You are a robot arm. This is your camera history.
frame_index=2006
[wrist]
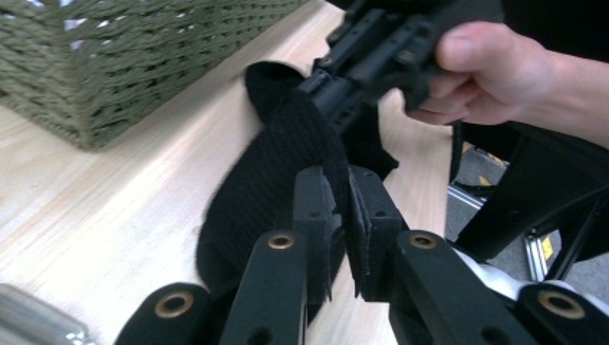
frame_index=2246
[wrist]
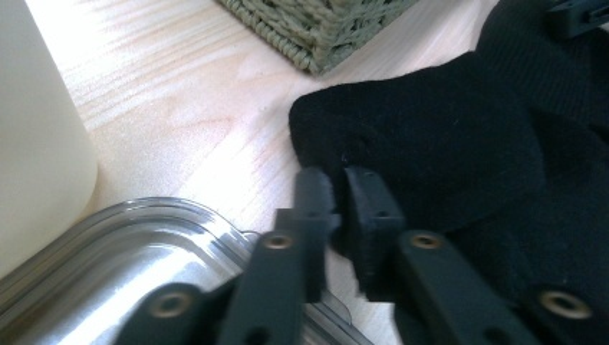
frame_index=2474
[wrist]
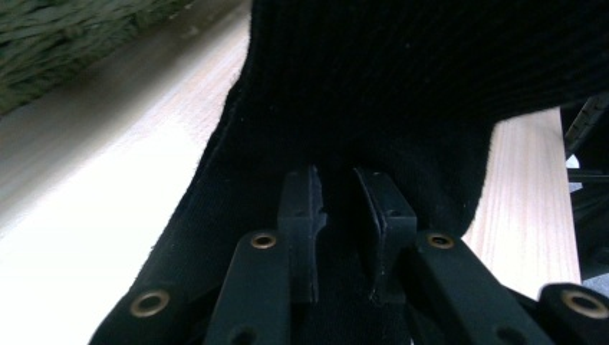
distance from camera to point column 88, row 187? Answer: 3.7 in
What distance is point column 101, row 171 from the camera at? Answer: 3.8 in
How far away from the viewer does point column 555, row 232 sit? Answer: 6.3 in
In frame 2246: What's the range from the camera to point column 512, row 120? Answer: 5.9 in
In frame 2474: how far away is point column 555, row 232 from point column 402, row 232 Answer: 5.7 in
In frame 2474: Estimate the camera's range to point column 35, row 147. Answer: 3.7 in
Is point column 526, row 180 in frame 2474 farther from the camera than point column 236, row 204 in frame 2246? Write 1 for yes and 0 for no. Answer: 1
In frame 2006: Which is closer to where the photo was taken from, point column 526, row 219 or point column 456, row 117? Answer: point column 456, row 117
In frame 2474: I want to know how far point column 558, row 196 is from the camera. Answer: 7.0 in
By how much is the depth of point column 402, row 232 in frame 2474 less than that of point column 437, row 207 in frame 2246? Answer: 1.4 in
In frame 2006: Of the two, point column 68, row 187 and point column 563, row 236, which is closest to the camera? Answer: point column 68, row 187
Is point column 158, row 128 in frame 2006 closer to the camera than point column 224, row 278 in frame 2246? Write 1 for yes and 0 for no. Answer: 0
